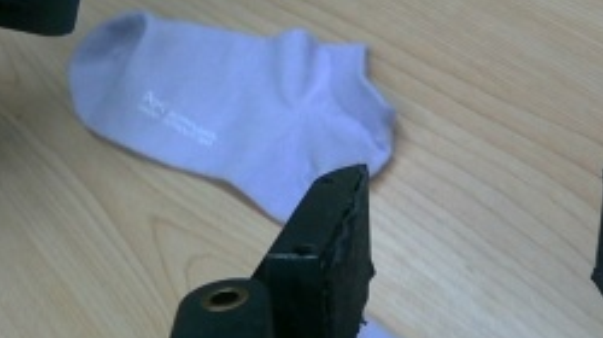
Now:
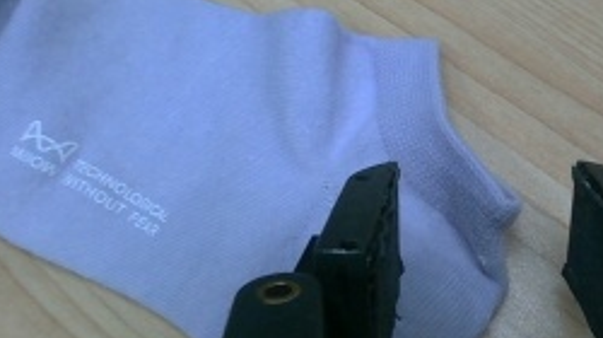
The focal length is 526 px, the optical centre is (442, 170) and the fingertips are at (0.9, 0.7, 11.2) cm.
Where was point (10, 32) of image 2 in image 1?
[138, 50]
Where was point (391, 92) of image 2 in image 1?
[339, 69]
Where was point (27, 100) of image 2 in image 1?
[145, 81]
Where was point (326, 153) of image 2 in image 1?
[303, 99]
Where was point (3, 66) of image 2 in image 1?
[134, 65]
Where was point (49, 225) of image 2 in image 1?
[155, 142]
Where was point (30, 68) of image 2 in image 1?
[147, 66]
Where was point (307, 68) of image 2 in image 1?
[293, 58]
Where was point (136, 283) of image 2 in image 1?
[200, 168]
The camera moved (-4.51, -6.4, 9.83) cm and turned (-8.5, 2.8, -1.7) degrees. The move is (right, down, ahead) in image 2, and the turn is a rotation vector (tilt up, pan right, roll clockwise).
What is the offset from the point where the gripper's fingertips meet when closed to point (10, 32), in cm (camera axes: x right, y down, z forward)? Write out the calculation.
Match in image 1: (138, 50)
Lens distortion: small
Without the rotation = (138, 50) rotated by (8.5, -2.8, 1.7) degrees = (92, -51)
Disparity in y = -51 - 32 = -83 px
Pixels from centre = -51 - 170 = -221 px
Depth = (focal length × move down - pixels from centre × move ahead) / disparity = (526 × (-6.4) - (-221) × 9.83) / (-83) = (-3366.4 - (-2172.43)) / (-83) = -1193.97 / (-83) = 14.4 cm
Right of the camera = (x - centre x) × depth / focal length = (10 - 442) × 14.4 / 526 = -11.8 cm
Down from the camera = (y - centre y) × depth / focal length = (32 - 170) × 14.4 / 526 = -3.8 cm
Offset = (right, down, depth) - fingertips = (-11.8, -3.8, 14.4) - (0.9, 0.7, 11.2) = (-12.7, -4.5, 3.2) cm
Between the fingers? no
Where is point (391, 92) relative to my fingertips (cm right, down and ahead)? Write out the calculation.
Match in image 1: (339, 69)
Lens distortion: small
Without the rotation = (339, 69) rotated by (8.5, -2.8, 1.7) degrees = (312, -20)
Disparity in y = -20 - 92 = -112 px
Pixels from centre = -20 - 170 = -190 px
Depth = (focal length × move down - pixels from centre × move ahead) / disparity = (526 × (-6.4) - (-190) × 9.83) / (-112) = (-3366.4 - (-1867.7)) / (-112) = -1498.7 / (-112) = 13.4 cm
Right of the camera = (x - centre x) × depth / focal length = (391 - 442) × 13.4 / 526 = -1.3 cm
Down from the camera = (y - centre y) × depth / focal length = (92 - 170) × 13.4 / 526 = -2.0 cm
Offset = (right, down, depth) - fingertips = (-1.3, -2.0, 13.4) - (0.9, 0.7, 11.2) = (-2.2, -2.7, 2.2) cm
Between the fingers? no
